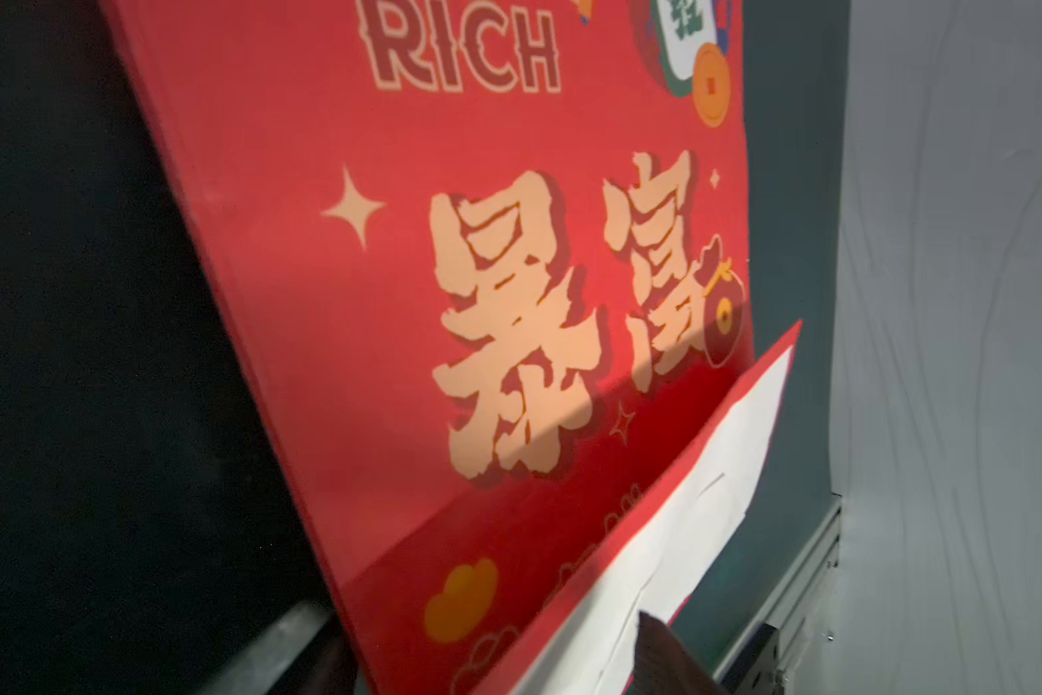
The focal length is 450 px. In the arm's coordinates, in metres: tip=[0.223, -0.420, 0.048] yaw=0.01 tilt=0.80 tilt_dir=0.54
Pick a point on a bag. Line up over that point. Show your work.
Bag: pixel (458, 181)
Where the gripper would land: (441, 601)
Gap right in the image ≈ 0.003 m
Gap up in the image ≈ 0.091 m
Image right, in the arm's axes = (cos(yaw), sin(yaw)) = (cos(0.01), sin(0.01)) = (1.000, 0.010)
Image up, in the arm's axes = (-sin(yaw), cos(yaw)) = (-0.010, 1.000)
Move = gap right * image right + gap up * image up = 0.003 * (1.000, 0.010) + 0.091 * (-0.010, 1.000) = (0.002, 0.091) m
New position = tip + move = (0.223, -0.420) + (0.002, 0.091) = (0.225, -0.329) m
Distance to move = sqrt(0.002^2 + 0.091^2) = 0.091 m
Lined up already (within 0.02 m)? 0.091 >= 0.02, so no
